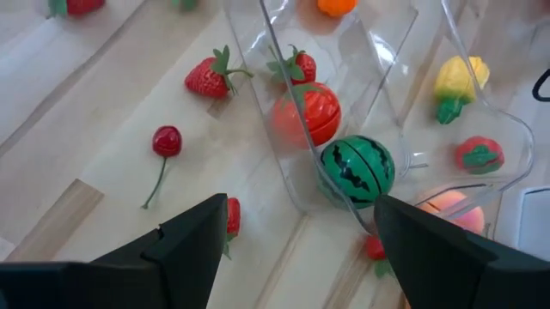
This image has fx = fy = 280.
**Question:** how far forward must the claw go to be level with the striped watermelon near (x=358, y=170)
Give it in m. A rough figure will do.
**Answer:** 0.09 m

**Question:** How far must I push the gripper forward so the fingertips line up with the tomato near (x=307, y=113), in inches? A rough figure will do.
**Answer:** 4 in

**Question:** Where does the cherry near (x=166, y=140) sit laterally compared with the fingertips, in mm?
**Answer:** left 92 mm

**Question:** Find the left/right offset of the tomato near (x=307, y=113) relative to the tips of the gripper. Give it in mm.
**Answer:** right 12 mm

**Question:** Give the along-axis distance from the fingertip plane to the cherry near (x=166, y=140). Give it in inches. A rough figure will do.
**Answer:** 4 in

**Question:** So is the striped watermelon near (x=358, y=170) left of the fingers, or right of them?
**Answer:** right

